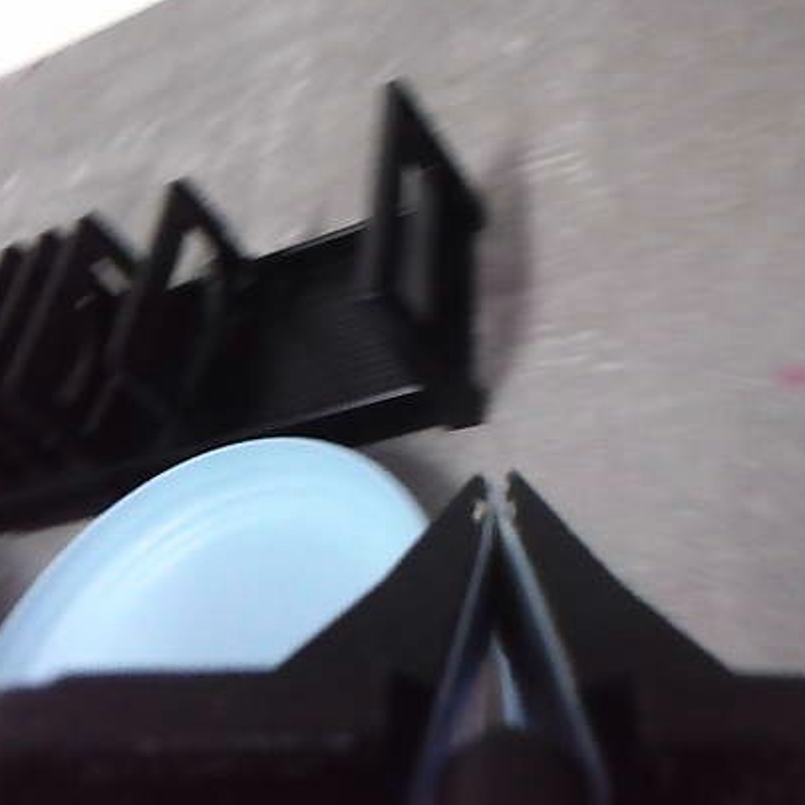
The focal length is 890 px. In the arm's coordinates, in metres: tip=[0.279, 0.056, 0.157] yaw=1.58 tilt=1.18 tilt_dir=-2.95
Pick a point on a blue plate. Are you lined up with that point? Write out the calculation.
Blue plate: pixel (217, 567)
Going straight down, the gripper lands at: (714, 791)
Offset right in the image ≈ -0.175 m
Offset up in the image ≈ 0.097 m
Image right, in the arm's axes = (cos(yaw), sin(yaw)) = (cos(1.58), sin(1.58)) = (-0.009, 1.000)
Image up, in the arm's axes = (-sin(yaw), cos(yaw)) = (-1.000, -0.009)
Move = offset right × image right + offset up × image up = -0.175 × (-0.009, 1.000) + 0.097 × (-1.000, -0.009) = (-0.095, -0.176) m
Goal = tip + move = (0.279, 0.056) + (-0.095, -0.176) = (0.184, -0.120) m
Distance to move = √((-0.095)² + (-0.176)²) = 0.200 m
Lined up (within 0.02 m)? 0.200 ≥ 0.02, so no
